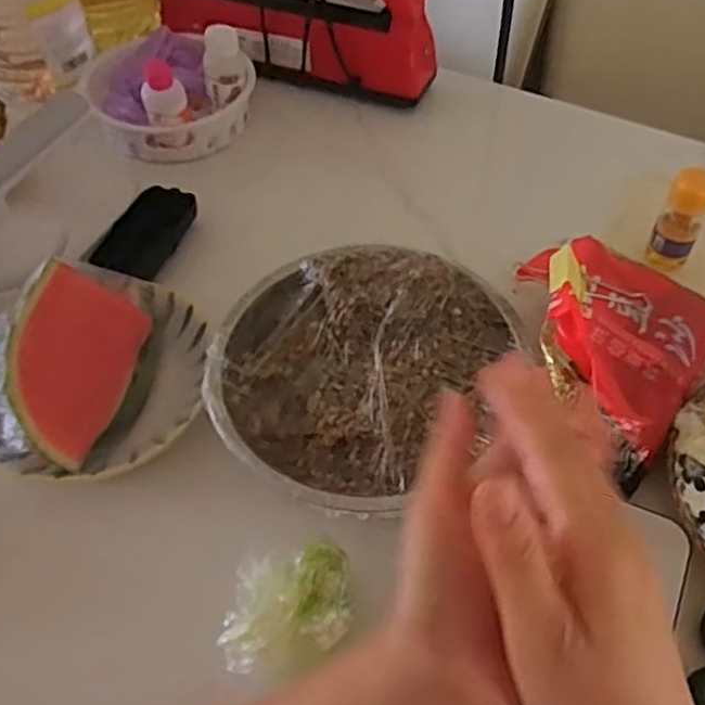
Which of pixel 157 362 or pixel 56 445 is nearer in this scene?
pixel 56 445

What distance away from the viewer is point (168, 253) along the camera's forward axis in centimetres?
62.9

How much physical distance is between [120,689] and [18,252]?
0.342 metres

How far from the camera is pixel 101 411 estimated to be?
0.504m

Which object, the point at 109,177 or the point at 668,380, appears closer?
the point at 668,380

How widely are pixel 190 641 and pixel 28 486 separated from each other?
15.4 centimetres

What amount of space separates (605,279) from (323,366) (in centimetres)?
21.6

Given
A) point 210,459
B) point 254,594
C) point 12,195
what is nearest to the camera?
point 254,594

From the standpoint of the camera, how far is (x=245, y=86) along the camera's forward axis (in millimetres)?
706

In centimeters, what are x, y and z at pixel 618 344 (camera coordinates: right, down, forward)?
(18.4, -0.5, 47.9)

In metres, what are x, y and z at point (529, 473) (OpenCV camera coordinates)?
(0.066, 0.045, 0.261)

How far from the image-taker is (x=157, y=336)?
0.558 meters

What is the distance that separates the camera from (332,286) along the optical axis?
50.5 centimetres

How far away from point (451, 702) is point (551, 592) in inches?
2.62

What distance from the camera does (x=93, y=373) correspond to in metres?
0.506

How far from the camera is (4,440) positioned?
50.3cm

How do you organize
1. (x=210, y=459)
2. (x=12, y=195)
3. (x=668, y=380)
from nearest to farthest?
1. (x=668, y=380)
2. (x=210, y=459)
3. (x=12, y=195)

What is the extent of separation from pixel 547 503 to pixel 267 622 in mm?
217

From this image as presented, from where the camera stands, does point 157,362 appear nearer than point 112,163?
Yes

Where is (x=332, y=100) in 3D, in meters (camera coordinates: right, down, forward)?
(-0.018, -0.260, 0.760)

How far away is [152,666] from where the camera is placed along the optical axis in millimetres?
512

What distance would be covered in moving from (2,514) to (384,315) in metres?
0.279

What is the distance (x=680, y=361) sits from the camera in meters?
0.483
